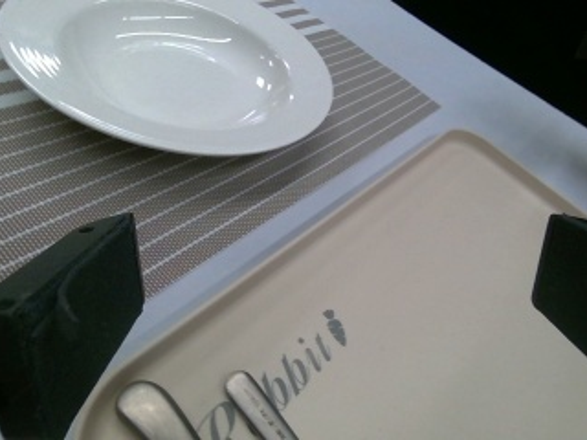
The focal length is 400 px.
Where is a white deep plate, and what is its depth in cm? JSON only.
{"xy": [193, 77], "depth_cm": 29.9}
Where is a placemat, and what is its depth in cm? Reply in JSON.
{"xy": [19, 175], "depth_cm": 20.9}
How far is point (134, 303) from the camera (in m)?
0.087
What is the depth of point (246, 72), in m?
0.320
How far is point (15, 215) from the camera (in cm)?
19.5
